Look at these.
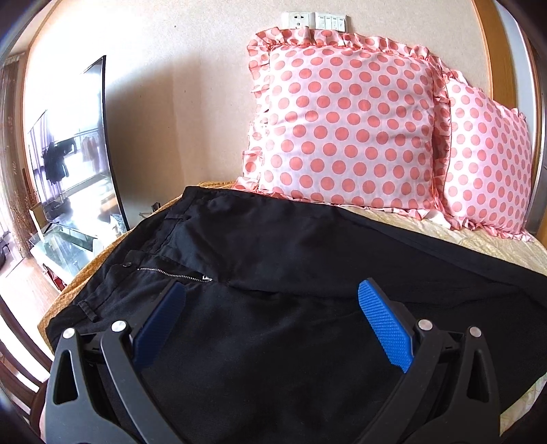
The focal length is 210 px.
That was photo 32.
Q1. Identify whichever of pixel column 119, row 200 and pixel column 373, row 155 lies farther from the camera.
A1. pixel column 119, row 200

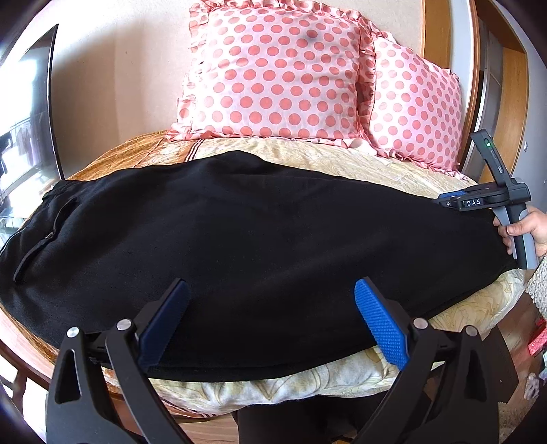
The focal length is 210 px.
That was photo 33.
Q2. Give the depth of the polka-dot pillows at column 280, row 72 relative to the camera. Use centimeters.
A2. 39.4

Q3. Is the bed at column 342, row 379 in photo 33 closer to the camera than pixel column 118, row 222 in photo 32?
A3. Yes

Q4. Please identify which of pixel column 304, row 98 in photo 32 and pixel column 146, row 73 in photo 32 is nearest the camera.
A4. pixel column 304, row 98 in photo 32

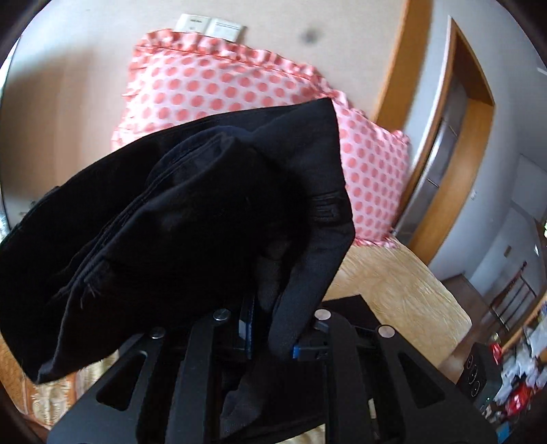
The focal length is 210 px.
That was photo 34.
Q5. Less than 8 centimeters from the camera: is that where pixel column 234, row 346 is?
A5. Yes

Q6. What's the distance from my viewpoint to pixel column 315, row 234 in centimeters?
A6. 8.4

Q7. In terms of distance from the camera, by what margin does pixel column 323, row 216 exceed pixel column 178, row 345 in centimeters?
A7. 2.0

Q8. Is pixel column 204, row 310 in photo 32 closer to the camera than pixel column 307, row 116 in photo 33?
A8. Yes

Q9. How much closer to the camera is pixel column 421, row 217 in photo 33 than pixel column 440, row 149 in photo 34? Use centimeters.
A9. 100.4

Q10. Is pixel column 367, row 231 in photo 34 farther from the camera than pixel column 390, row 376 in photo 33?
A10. Yes

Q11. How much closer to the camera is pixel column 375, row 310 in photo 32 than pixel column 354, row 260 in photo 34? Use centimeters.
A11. 43.6

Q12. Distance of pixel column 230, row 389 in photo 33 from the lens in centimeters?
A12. 8.4

